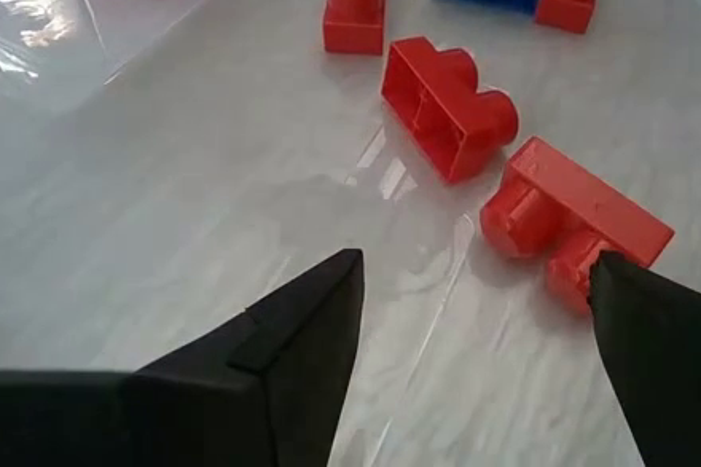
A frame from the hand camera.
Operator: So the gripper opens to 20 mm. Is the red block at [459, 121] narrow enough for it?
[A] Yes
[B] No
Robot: [B]
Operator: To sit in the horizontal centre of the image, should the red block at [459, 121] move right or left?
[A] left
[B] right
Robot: [A]
